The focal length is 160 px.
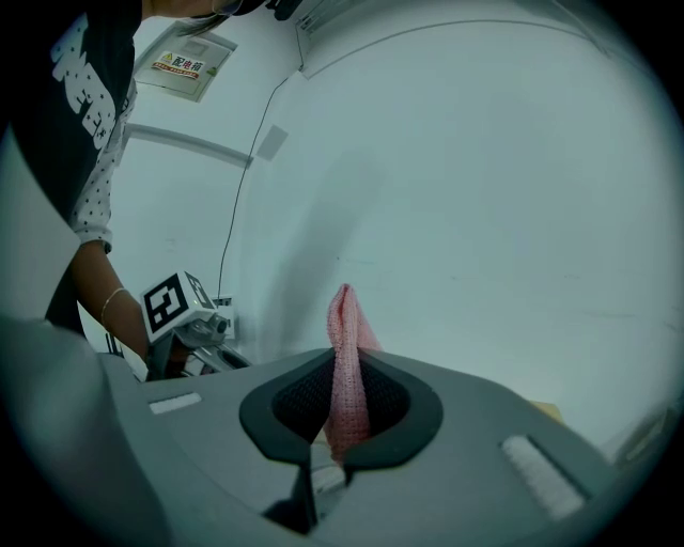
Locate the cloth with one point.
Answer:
(344,364)

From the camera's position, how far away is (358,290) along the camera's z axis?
46.6 cm

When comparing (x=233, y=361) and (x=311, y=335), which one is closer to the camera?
(x=233, y=361)

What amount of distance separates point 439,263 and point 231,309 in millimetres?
972

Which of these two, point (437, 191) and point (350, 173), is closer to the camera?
point (437, 191)

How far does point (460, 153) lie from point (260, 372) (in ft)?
1.695

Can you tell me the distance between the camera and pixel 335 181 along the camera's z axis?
51.3 centimetres

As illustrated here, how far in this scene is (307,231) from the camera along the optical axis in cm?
58.8

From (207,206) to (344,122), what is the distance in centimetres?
74.6

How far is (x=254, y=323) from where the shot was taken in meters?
0.824

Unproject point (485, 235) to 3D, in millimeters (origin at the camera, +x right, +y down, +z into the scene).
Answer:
(305, -75, 275)

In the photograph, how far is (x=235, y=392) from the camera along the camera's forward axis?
4.5 cm

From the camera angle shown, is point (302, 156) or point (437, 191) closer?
point (437, 191)

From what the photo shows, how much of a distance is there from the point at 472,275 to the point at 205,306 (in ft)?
1.535

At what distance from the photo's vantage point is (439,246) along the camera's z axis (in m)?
0.336

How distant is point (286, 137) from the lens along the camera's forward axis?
27.71 inches

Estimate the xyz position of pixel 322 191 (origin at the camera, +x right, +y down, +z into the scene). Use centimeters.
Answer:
(-7.8, -28.5, 54.5)

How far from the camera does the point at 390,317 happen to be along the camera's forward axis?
0.408 metres
